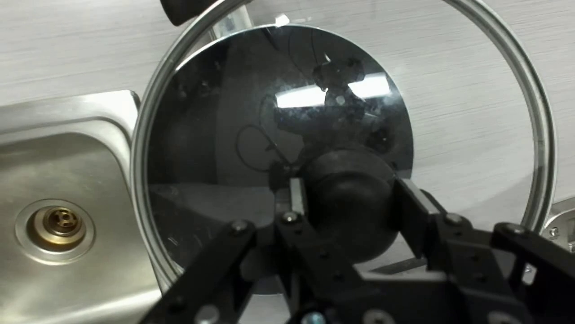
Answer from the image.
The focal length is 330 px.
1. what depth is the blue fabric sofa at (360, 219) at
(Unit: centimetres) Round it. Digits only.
Not found
2. Point to the lid.
(288, 67)
